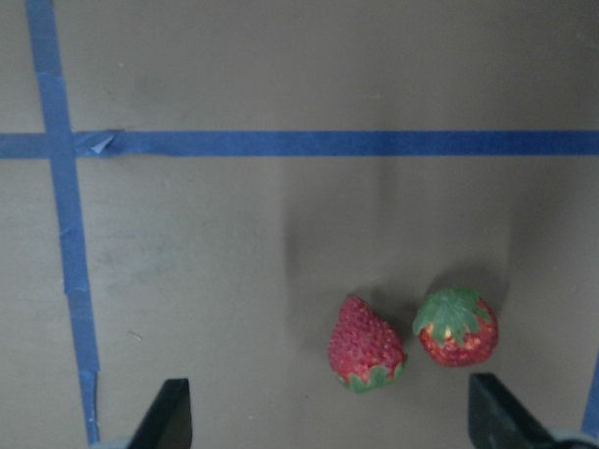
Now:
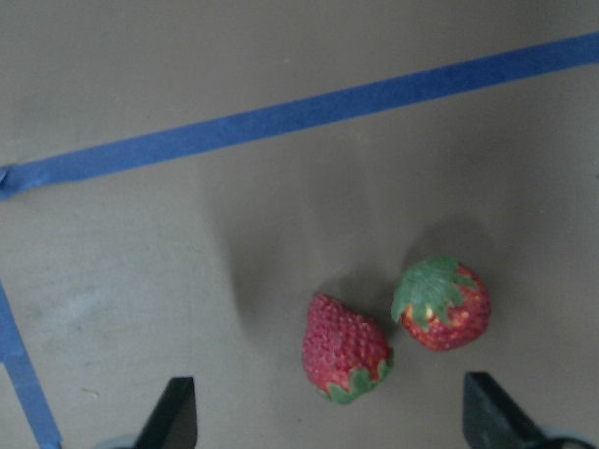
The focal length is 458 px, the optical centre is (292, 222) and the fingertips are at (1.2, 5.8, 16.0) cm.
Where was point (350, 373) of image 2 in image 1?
[372, 369]
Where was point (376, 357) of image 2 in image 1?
[395, 361]
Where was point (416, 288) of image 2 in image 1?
[440, 310]
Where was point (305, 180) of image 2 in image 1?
[366, 199]
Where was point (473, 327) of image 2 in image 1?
[481, 352]
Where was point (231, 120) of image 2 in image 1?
[317, 135]
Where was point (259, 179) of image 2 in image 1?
[328, 189]
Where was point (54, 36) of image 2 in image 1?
[185, 32]
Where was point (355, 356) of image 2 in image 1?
[378, 356]
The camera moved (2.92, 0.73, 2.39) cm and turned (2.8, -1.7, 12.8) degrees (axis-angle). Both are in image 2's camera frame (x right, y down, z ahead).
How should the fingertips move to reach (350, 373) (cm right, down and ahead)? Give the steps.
Same point in image 1: (372, 369)
Lens distortion: small
Without the rotation = (372, 369) rotated by (-2.8, 1.7, -12.8) degrees = (421, 371)
Shift in x = 421 − 350 = 71 px
Pixels from centre = 421 − 292 = 129 px
Depth = (focal length × move right − pixels from centre × move ahead) / shift = (458 × 2.92 − 129 × 2.39) / 71 = (1337.36 − 308.31) / 71 = 1029.05 / 71 = 14.5 cm
Right of the camera = (x − centre x) × depth / focal length = (350 − 292) × 14.5 / 458 = 1.8 cm
Down from the camera = (y − centre y) × depth / focal length = (373 − 222) × 14.5 / 458 = 4.8 cm
From the fingertips = (right, down, depth) − fingertips = (1.8, 4.8, 14.5) − (1.2, 5.8, 16.0) = (0.6, -1.0, -1.5) cm
Is that point where the fingertips would close? maybe
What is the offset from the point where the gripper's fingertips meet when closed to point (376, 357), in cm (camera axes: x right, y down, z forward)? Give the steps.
Same point in image 1: (395, 361)
Lens distortion: small
Without the rotation = (395, 361) rotated by (-2.8, 1.7, -12.8) degrees = (442, 358)
Shift in x = 442 − 376 = 66 px
Pixels from centre = 442 − 292 = 150 px
Depth = (focal length × move right − pixels from centre × move ahead) / shift = (458 × 2.92 − 150 × 2.39) / 66 = (1337.36 − 358.5) / 66 = 978.86 / 66 = 14.8 cm
Right of the camera = (x − centre x) × depth / focal length = (376 − 292) × 14.8 / 458 = 2.7 cm
Down from the camera = (y − centre y) × depth / focal length = (357 − 222) × 14.8 / 458 = 4.4 cm
From the fingertips = (right, down, depth) − fingertips = (2.7, 4.4, 14.8) − (1.2, 5.8, 16.0) = (1.5, -1.4, -1.2) cm
Is that point where the fingertips would close? maybe
